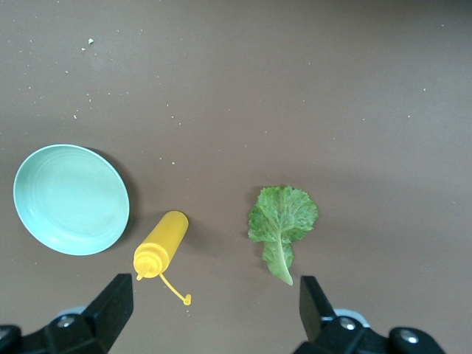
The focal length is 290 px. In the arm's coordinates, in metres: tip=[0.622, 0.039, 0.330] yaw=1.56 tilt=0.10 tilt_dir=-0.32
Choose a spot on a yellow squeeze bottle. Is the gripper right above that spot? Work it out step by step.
Yellow squeeze bottle: at (155, 254)
Where the gripper would land: (235, 173)
Error right in the picture ~ -0.095 m
Error up in the picture ~ -0.071 m
Picture right, in the arm's axes = (cos(yaw), sin(yaw)) = (cos(1.56), sin(1.56)) = (0.011, 1.000)
Picture up, in the arm's axes = (-sin(yaw), cos(yaw)) = (-1.000, 0.011)
Move = error right * picture right + error up * picture up = -0.095 * (0.011, 1.000) + (-0.071) * (-1.000, 0.011) = (0.070, -0.096) m
Goal = tip + move = (0.622, 0.039) + (0.070, -0.096) = (0.692, -0.057) m
Length of the move = sqrt(0.070**2 + (-0.096)**2) = 0.119 m
Lined up (within 0.02 m)? 0.119 >= 0.02, so no
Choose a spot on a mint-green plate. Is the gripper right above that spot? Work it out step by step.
Mint-green plate: at (71, 199)
Where the gripper would land: (235, 173)
Error right in the picture ~ -0.291 m
Error up in the picture ~ -0.045 m
Picture right, in the arm's axes = (cos(yaw), sin(yaw)) = (cos(1.56), sin(1.56)) = (0.011, 1.000)
Picture up, in the arm's axes = (-sin(yaw), cos(yaw)) = (-1.000, 0.011)
Move = error right * picture right + error up * picture up = -0.291 * (0.011, 1.000) + (-0.045) * (-1.000, 0.011) = (0.042, -0.291) m
Goal = tip + move = (0.622, 0.039) + (0.042, -0.291) = (0.664, -0.252) m
Length of the move = sqrt(0.042**2 + (-0.291)**2) = 0.294 m
Lined up (within 0.02 m)? 0.294 >= 0.02, so no
